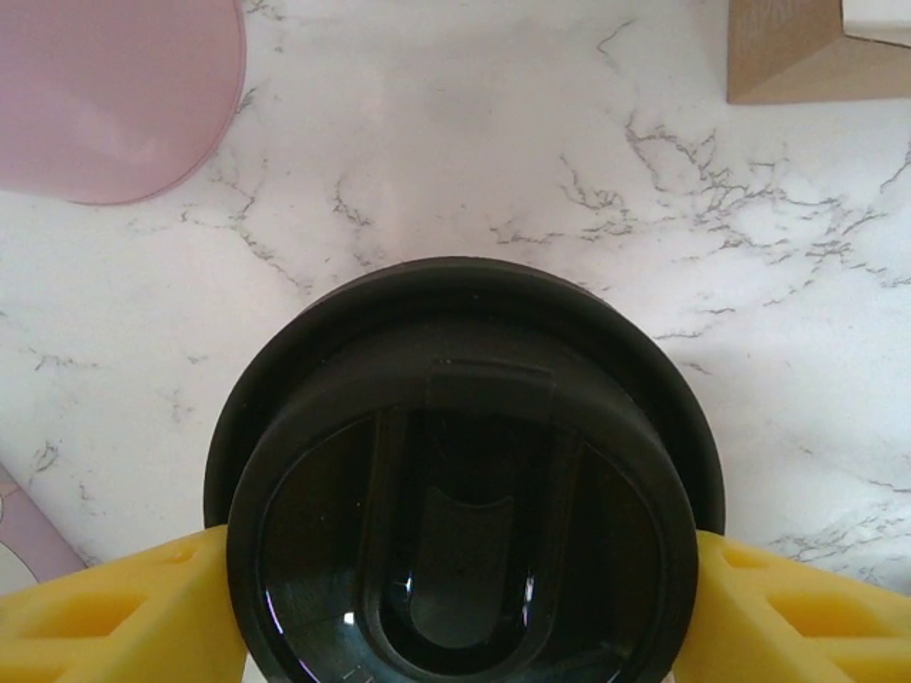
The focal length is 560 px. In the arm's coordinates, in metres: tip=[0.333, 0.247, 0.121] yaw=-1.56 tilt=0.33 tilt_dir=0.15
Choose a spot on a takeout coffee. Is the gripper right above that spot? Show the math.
Takeout coffee: at (463, 498)
Going straight down, the gripper lands at: (458, 559)
Gap right in the image ≈ 0.001 m
Gap up in the image ≈ 0.015 m
Image right, in the arm's axes = (cos(yaw), sin(yaw)) = (cos(-1.56), sin(-1.56)) = (0.011, -1.000)
Image up, in the arm's axes = (-sin(yaw), cos(yaw)) = (1.000, 0.011)
Move = gap right × image right + gap up × image up = 0.001 × (0.011, -1.000) + 0.015 × (1.000, 0.011) = (0.015, -0.001) m
New position = tip + move = (0.333, 0.247) + (0.015, -0.001) = (0.348, 0.246) m
Length of the move = √(0.015² + (-0.001)²) = 0.015 m
Lined up (within 0.02 m)? 0.015 < 0.02, so yes
